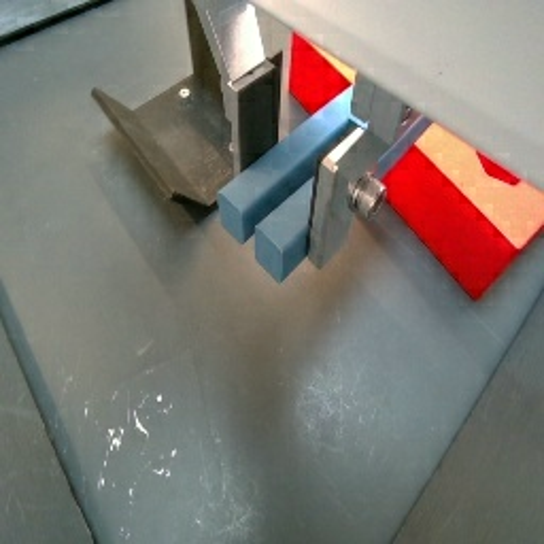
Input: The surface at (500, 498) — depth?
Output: Around 16.0 centimeters.
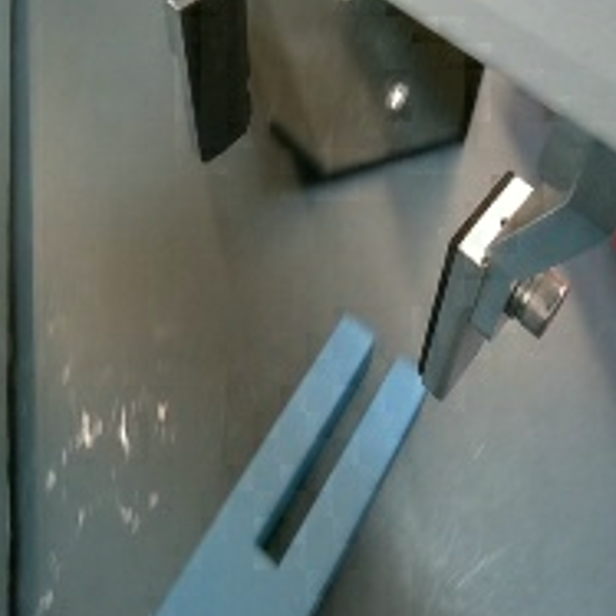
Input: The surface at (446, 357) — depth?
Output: Around 13.0 centimeters.
